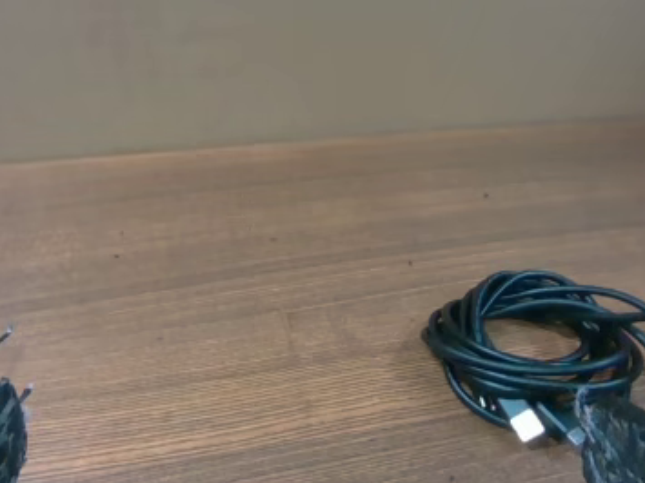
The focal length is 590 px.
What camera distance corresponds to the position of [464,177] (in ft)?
1.864

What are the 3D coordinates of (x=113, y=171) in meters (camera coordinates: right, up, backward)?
(-0.202, 0.068, -0.563)

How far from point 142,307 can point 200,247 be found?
0.258 feet

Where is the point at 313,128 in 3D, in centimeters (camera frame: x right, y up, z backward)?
(-1.0, 12.4, -63.6)

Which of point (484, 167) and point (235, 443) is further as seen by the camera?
point (484, 167)

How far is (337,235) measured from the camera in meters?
0.476

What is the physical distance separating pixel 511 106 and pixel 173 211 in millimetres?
412

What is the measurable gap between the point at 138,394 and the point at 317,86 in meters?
0.388

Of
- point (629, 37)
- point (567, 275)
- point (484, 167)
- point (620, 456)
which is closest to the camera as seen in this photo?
point (620, 456)

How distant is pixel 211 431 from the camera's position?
12.23 inches

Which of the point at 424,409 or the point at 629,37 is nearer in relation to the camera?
the point at 424,409

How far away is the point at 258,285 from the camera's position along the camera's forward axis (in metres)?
0.417

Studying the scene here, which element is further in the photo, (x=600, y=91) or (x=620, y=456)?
(x=600, y=91)

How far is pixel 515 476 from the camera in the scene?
29.3 centimetres

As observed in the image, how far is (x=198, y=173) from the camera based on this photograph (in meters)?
0.564

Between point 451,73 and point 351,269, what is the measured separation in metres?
0.313

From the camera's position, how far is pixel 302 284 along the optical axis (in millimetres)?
421

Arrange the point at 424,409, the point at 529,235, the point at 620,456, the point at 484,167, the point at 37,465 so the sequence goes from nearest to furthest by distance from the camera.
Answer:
the point at 620,456 < the point at 37,465 < the point at 424,409 < the point at 529,235 < the point at 484,167

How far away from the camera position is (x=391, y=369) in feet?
1.155

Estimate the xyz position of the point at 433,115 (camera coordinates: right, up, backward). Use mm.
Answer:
(125, 143, -662)

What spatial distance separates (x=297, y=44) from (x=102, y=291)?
0.319m

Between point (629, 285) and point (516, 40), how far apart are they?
1.079ft

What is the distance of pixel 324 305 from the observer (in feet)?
1.311
